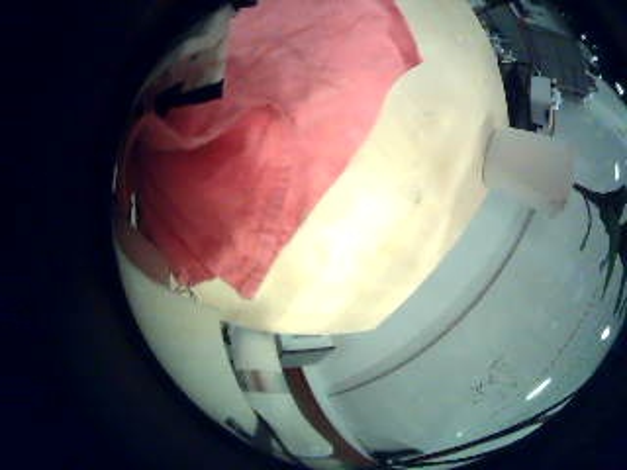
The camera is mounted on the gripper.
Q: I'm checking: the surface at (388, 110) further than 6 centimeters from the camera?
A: yep
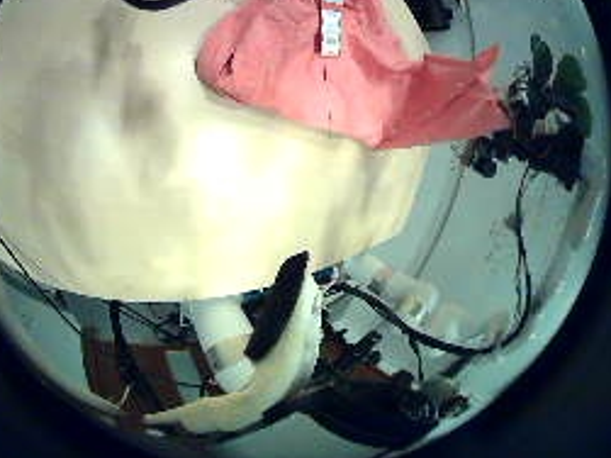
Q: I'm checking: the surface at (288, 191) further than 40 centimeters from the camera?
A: nope
